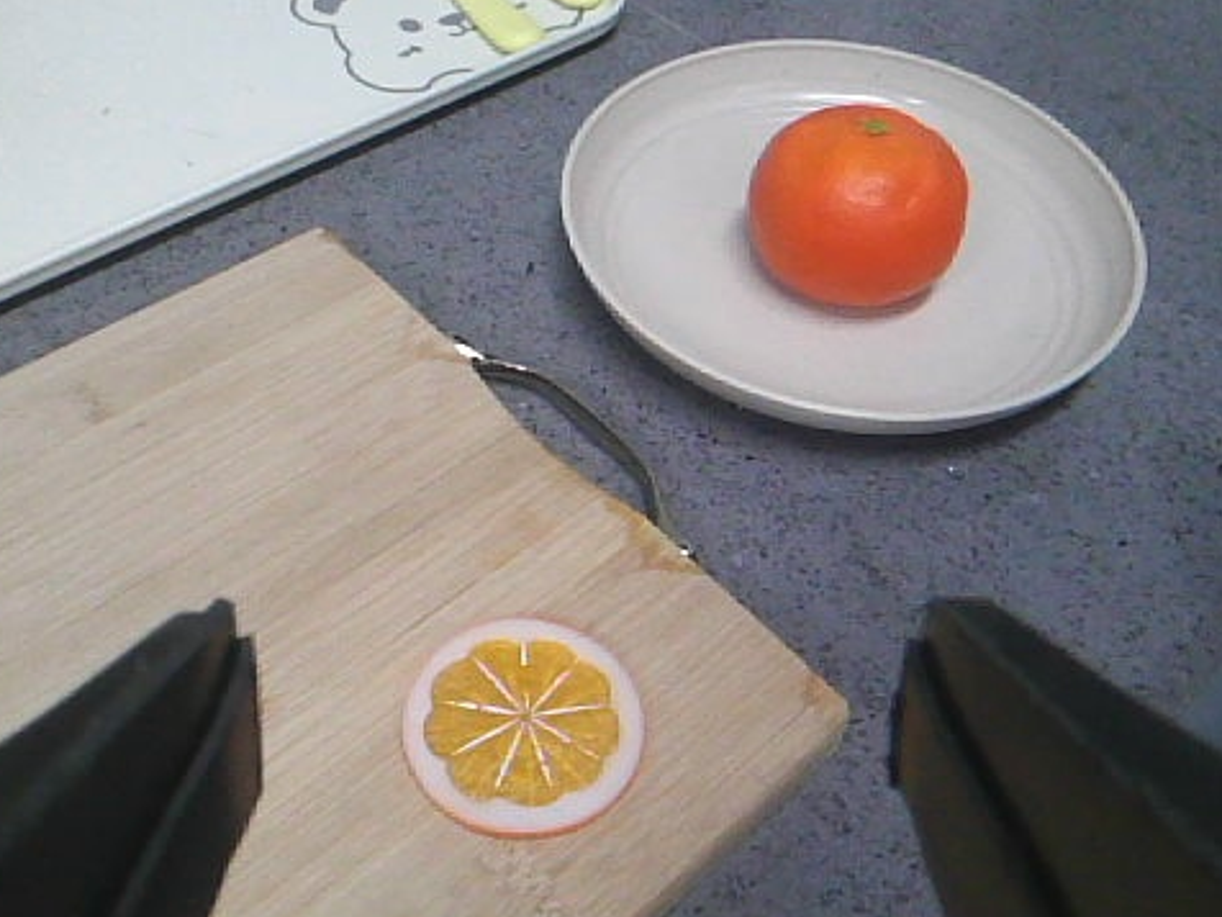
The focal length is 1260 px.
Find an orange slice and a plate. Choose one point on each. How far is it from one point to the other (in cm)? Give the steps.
Orange slice: pixel (522, 728), depth ~ 30.8 cm
Plate: pixel (1035, 299), depth ~ 44.7 cm
Gap in the image plane ~ 20.9 cm
Depth gap = 44.7 - 30.8 = 13.9 cm
Straight-line distance = sqrt(gap in the image plane**2 + depth gap**2) = sqrt(20.9**2 + 13.9**2) = 25.1 cm
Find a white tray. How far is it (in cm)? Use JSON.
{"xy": [147, 24], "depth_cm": 53.3}
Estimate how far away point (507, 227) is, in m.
0.464
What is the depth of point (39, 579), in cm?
33.5
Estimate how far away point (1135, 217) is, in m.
0.485
